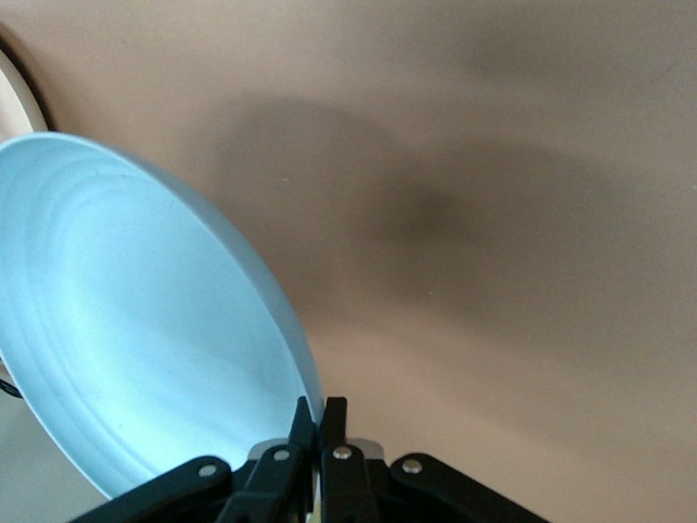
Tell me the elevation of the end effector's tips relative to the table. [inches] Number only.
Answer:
6.1
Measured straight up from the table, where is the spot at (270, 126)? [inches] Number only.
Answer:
0.0
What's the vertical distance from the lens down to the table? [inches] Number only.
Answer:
9.7
